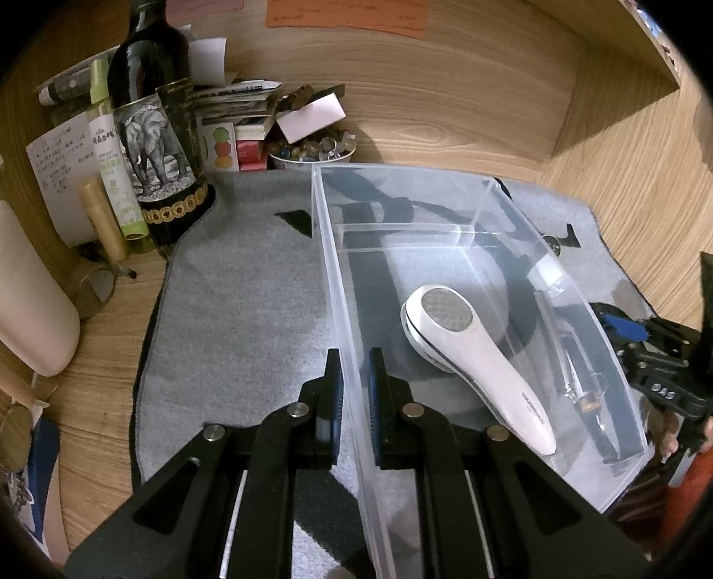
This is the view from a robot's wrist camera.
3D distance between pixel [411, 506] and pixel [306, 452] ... 10.2 cm
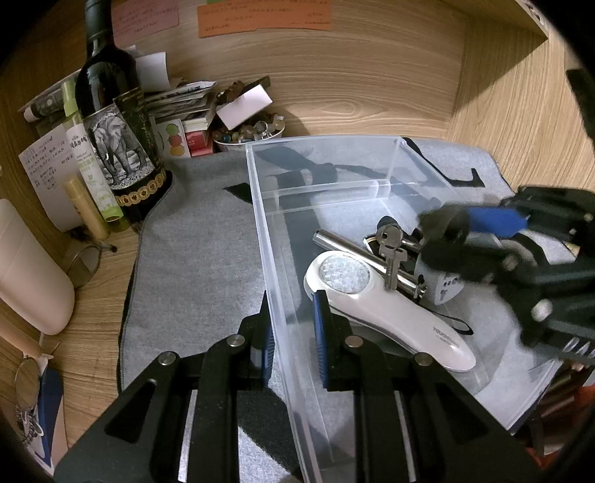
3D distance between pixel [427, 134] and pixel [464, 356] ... 49.6 cm
